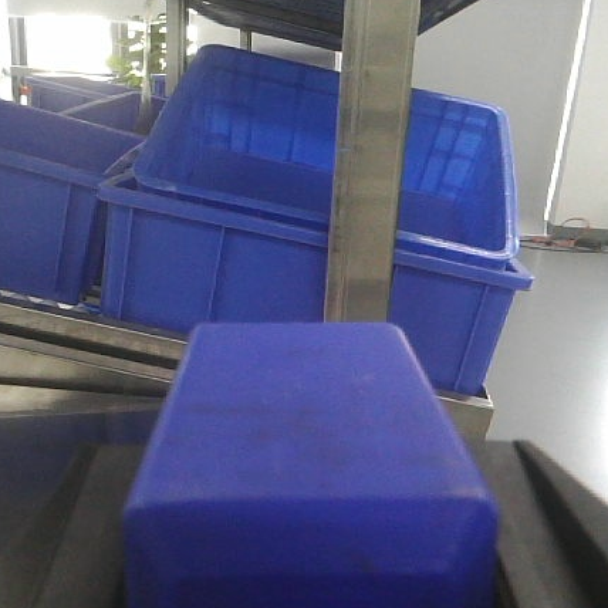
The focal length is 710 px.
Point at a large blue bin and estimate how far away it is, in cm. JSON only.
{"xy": [313, 514], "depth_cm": 7.2}
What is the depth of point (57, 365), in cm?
74.7
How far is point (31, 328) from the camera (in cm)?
76.9
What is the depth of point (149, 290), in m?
0.783
